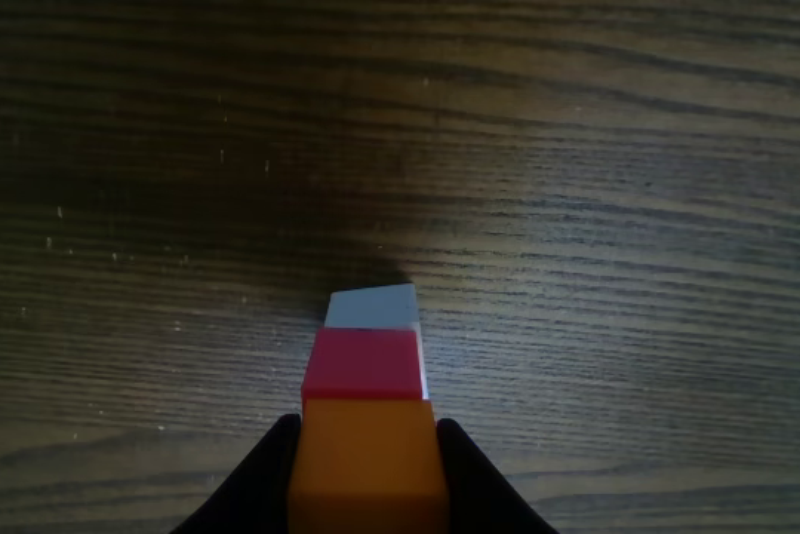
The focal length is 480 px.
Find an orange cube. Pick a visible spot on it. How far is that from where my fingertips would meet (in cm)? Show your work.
Where the fingertips would meet: at (362, 446), depth ≈ 9.6 cm
Orange cube: at (366, 482), depth ≈ 7.5 cm
Ahead = object depth - fingertip depth = 7.5 - 9.6 = -2.1 cm
Right of the fingertips ≈ 0.1 cm
Down from the fingertips ≈ -0.2 cm
Distance = sqrt(ahead^2 + right^2 + down^2) = sqrt((-2.1)^2 + 0.1^2 + (-0.2)^2) = 2.1 cm
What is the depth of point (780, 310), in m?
0.147
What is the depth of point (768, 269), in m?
0.143
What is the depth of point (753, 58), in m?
0.124
